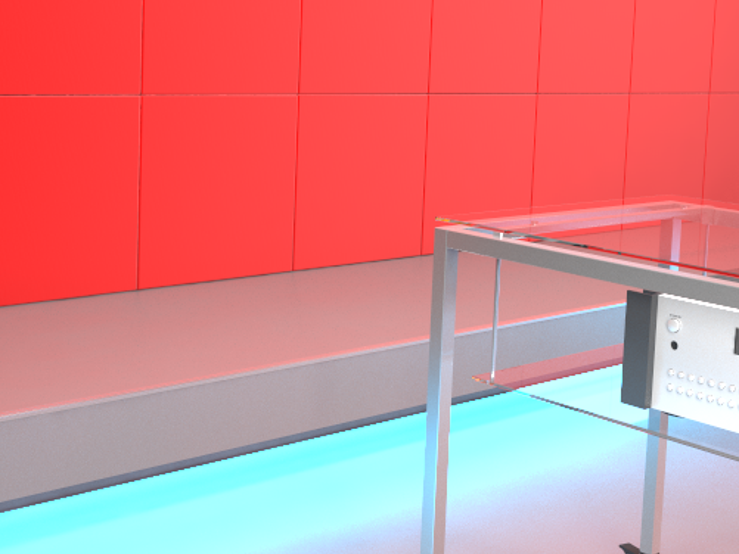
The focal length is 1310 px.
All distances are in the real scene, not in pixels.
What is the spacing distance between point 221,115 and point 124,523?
4.26ft

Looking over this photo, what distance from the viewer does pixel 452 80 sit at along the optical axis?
4.00 metres

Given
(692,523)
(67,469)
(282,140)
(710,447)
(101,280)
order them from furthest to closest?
(282,140)
(101,280)
(692,523)
(67,469)
(710,447)

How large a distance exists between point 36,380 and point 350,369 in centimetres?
66

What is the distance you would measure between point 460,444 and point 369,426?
24 centimetres

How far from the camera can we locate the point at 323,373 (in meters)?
2.78

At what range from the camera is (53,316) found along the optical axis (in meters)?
3.08

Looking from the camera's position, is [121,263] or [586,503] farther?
[121,263]

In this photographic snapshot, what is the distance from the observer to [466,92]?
405 cm

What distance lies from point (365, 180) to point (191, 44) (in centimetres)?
72

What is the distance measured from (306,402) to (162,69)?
41.1 inches

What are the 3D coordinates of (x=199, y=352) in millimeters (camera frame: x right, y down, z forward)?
(-354, 157, 2785)

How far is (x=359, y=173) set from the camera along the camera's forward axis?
12.5 ft

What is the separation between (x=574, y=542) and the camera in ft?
8.15

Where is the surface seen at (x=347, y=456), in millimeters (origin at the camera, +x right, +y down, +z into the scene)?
(-47, 394, 2938)

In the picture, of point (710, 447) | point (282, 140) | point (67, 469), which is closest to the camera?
point (710, 447)

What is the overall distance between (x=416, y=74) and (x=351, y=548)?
1.85 meters

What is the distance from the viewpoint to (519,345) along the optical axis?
319cm

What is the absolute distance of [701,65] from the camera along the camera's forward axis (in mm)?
4862

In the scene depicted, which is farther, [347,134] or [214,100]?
[347,134]

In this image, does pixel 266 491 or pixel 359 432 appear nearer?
pixel 266 491

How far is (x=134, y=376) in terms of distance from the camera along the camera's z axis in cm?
259

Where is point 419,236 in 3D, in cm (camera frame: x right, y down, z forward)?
(15, -13, 402)
